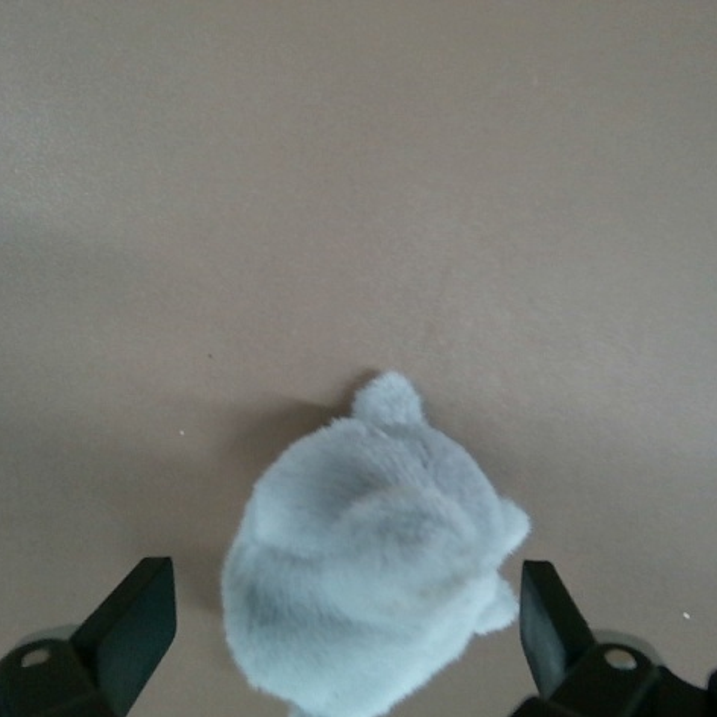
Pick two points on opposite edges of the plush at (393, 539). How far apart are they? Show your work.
Physical size ≈ 9.1 cm
Edges: (239, 664), (480, 470)
Size in the image = √((480 − 239)² + (664 − 470)²) = 309 px
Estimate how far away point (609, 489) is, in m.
0.241
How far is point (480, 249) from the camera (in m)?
0.217
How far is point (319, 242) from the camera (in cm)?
20.5
